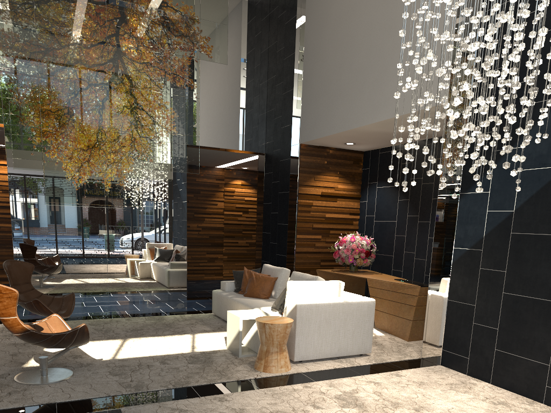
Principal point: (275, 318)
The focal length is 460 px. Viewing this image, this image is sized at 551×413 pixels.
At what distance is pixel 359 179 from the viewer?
328 inches

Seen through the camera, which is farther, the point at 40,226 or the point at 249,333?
the point at 40,226

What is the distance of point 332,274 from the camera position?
8052mm

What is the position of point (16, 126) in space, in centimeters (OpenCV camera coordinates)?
(-351, -260, 630)

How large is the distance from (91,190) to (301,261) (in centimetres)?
354

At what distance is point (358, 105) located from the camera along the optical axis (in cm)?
624

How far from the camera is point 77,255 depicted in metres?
7.78

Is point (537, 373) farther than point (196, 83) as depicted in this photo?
No

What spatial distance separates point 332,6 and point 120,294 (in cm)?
562

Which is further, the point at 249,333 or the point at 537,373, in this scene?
the point at 249,333

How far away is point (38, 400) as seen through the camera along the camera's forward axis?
3.75 m

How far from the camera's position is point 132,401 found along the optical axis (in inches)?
150

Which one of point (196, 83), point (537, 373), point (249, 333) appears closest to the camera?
point (537, 373)

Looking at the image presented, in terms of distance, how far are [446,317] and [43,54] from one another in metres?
6.25

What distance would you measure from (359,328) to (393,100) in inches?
111

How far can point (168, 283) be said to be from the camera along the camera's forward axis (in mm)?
8556

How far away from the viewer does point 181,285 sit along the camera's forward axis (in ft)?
28.4

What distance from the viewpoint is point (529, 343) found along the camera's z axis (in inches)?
165

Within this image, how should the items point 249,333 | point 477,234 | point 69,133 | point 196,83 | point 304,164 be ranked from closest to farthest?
point 477,234, point 249,333, point 69,133, point 196,83, point 304,164

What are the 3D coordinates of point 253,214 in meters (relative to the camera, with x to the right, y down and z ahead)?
(-0.57, -2.70, 12.14)

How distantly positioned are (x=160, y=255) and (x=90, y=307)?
154 centimetres

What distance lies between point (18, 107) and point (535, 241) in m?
6.53

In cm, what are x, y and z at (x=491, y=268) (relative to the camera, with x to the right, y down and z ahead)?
(210, -48, 451)
